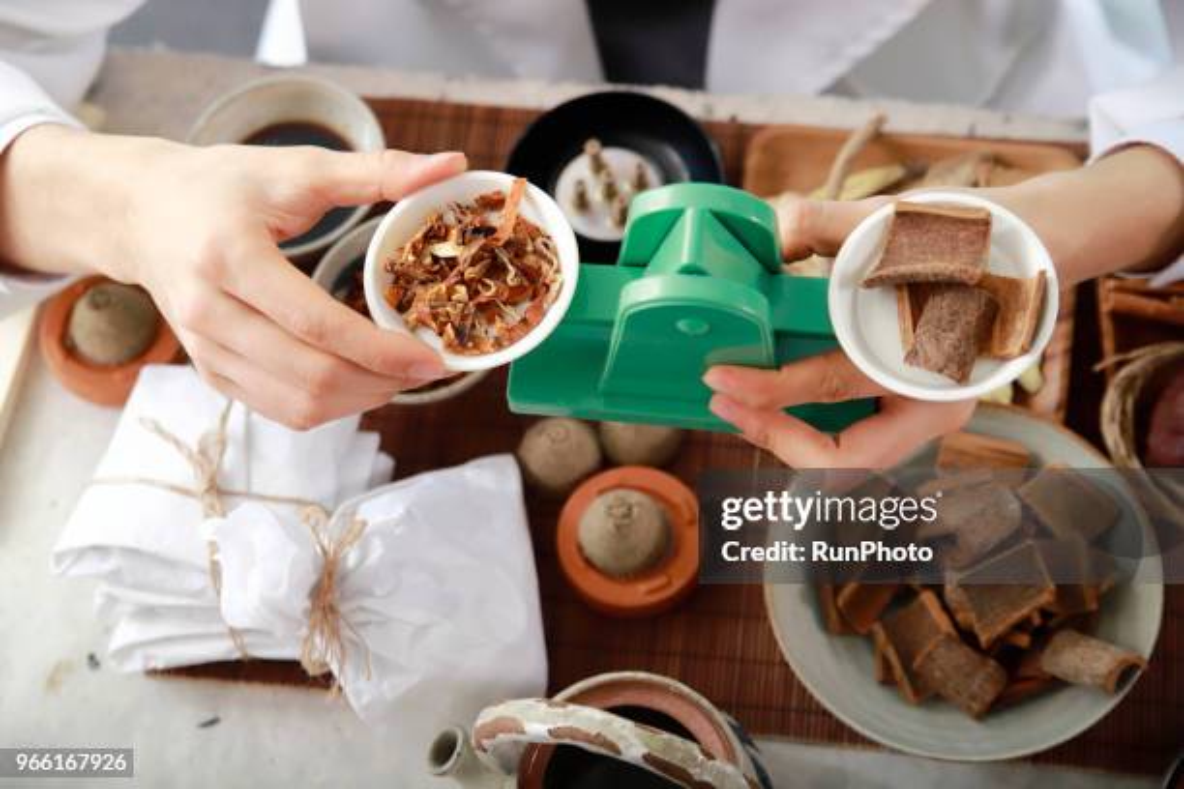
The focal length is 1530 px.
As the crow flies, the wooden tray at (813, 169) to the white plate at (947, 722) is 11.7 inches.
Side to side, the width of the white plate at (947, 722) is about 6.3 inches.
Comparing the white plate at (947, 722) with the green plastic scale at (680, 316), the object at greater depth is the white plate.
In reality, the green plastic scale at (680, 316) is 5.2 inches wide.
